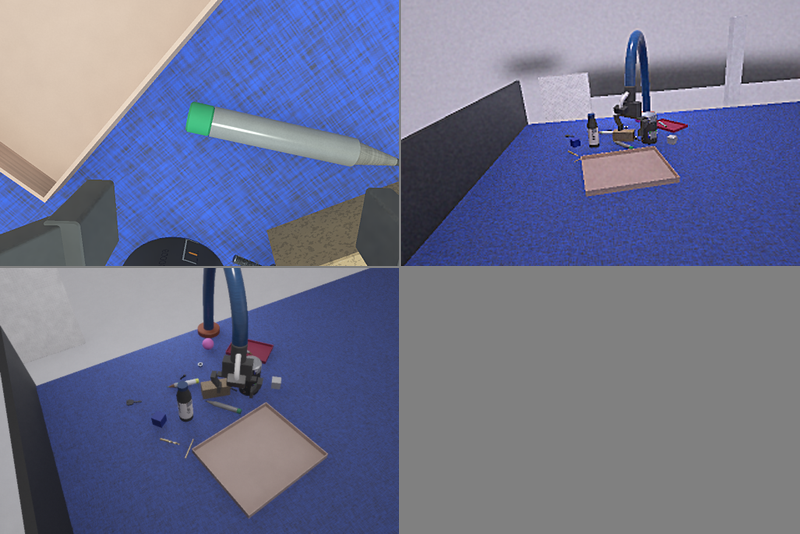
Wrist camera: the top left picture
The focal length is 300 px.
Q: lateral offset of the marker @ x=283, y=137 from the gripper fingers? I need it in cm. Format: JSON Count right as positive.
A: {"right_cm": 2.4}
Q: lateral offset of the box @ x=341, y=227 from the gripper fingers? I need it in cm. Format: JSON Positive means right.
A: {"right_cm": 5.6}
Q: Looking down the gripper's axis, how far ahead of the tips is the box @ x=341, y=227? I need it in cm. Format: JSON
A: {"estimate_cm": 4.1}
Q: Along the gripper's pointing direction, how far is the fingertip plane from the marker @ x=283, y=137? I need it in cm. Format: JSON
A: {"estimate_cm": 4.8}
